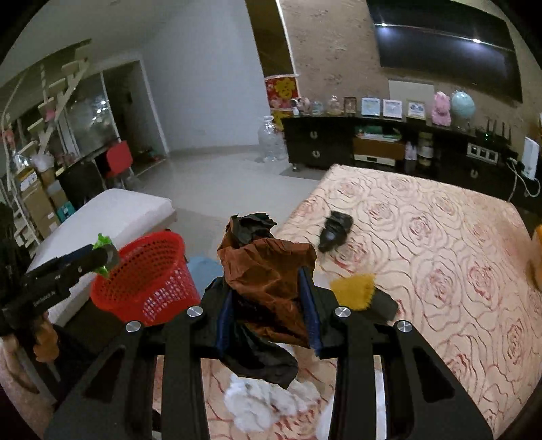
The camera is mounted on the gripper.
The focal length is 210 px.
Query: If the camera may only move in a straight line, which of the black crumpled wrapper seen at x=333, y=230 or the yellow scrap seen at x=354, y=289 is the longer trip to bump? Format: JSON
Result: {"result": "the black crumpled wrapper"}
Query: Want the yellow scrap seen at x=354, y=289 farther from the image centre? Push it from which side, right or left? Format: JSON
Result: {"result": "left"}
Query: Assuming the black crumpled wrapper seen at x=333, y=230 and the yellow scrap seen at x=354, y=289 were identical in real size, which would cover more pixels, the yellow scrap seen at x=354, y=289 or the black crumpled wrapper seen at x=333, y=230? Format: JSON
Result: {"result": "the yellow scrap"}
